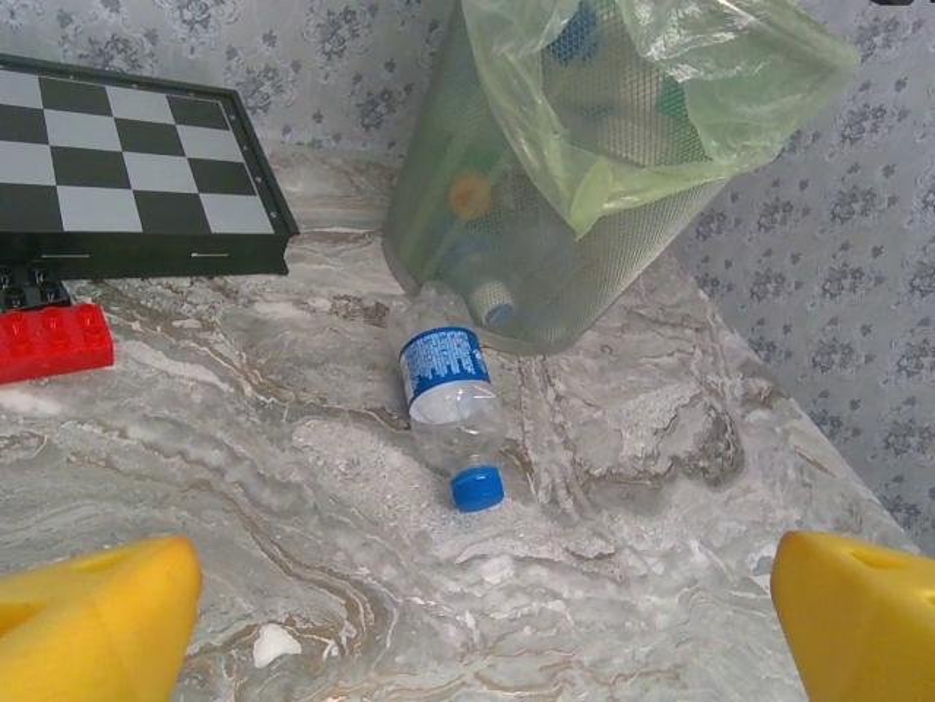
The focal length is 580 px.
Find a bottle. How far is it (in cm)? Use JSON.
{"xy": [456, 410], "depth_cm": 34.9}
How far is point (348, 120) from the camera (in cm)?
58.3
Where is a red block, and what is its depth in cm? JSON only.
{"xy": [53, 340], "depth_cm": 29.6}
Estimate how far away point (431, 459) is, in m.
0.36
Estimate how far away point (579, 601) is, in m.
0.35
